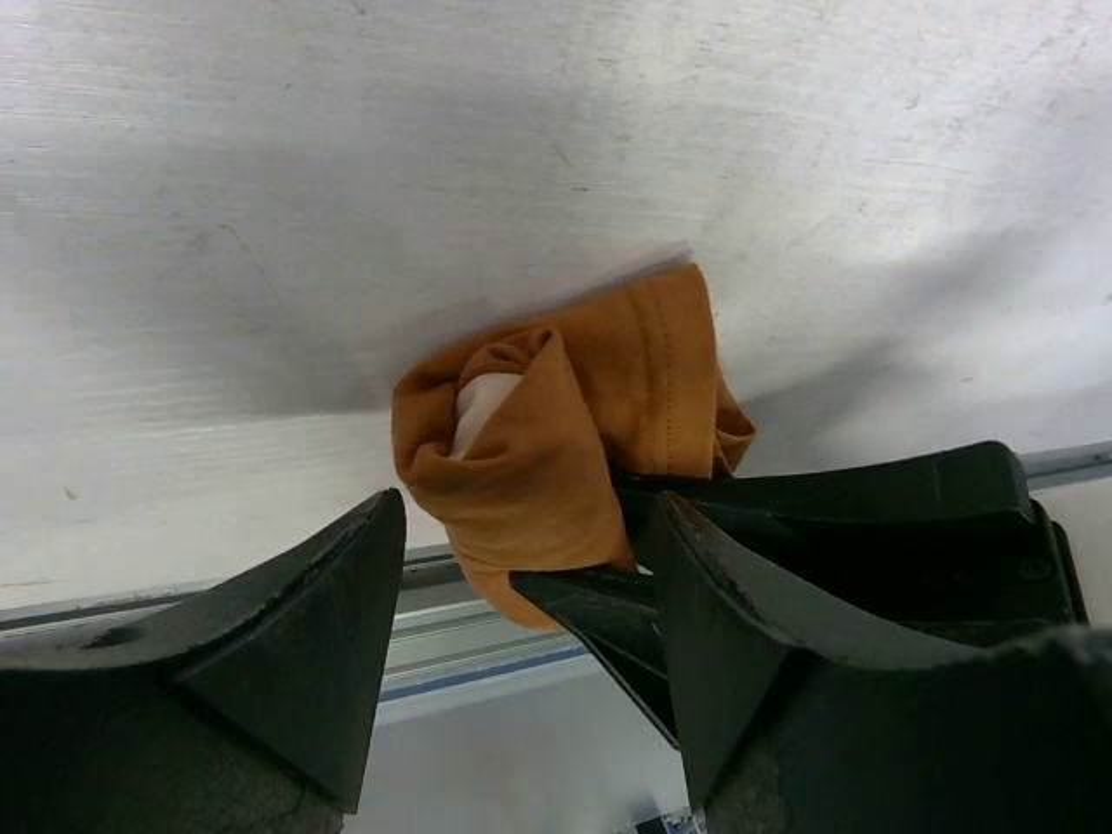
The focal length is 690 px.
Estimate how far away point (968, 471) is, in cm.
17.2
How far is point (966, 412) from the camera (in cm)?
27.8
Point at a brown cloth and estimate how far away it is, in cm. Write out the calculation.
Pixel: (622, 386)
Edge pixels: (531, 319), (614, 564)
Span in pixels = sqrt((614 - 531)**2 + (564 - 319)**2) = 259 px
Real span ~ 6.4 cm
Depth = focal length * real span / span in pixels = 690 * 6.4 / 259 = 17.1 cm
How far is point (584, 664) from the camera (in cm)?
32.6
